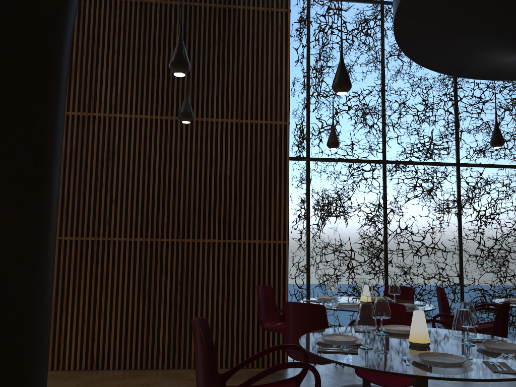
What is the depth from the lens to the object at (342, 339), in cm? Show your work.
Edges: (322, 339), (358, 339)
Real size across the view ~ 25.8 cm
Size in pixels = 358 - 322 = 36 px
Focal length ~ 450 px
Distance = focal length * real size / size in pixels = 450 * 25.8 / 36 = 322.5 cm
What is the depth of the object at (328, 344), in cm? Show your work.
Edges: (316, 341), (362, 343)
Real size across the view ~ 32.2 cm
Size in pixels = sqrt((362 - 316)**2 + (343 - 341)**2) = 46 px
Distance = focal length * real size / size in pixels = 450 * 32.2 / 46 = 315.0 cm
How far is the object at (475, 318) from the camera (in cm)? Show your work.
Edges: (465, 301), (474, 345)
Real size across the view ~ 32.0 cm
Size in pixels = sqrt((474 - 465)**2 + (345 - 301)**2) = 45 px
Distance = focal length * real size / size in pixels = 450 * 32.0 / 45 = 320.0 cm
